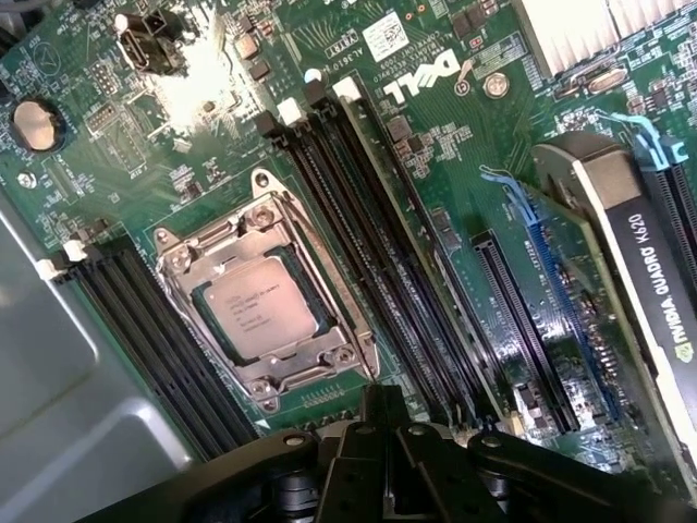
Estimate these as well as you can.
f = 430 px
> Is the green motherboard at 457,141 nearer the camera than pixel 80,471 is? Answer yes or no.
Yes.
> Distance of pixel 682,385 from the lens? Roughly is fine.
10 cm.
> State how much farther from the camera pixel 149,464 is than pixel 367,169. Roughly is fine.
6 cm.
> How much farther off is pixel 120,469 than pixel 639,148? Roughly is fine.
7 cm.
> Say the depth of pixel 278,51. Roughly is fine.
16 cm.
